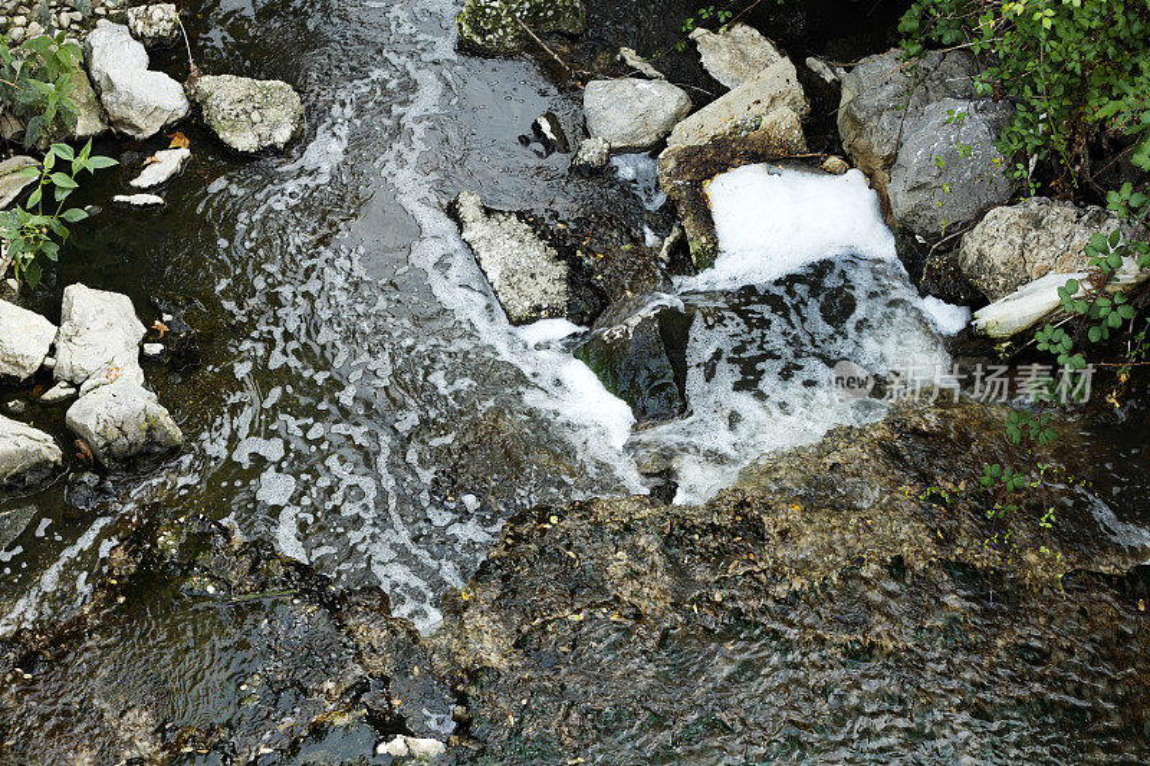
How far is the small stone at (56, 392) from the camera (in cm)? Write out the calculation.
Endpoints: (39, 400), (73, 386)
Actual size ~ 25.8 cm
Apparent size = sqrt((73 - 39)**2 + (400 - 386)**2) = 37 px
Focal length ~ 780 px
Distance from the camera = focal length * actual size / apparent size = 780 * 25.8 / 37 = 543.9 cm
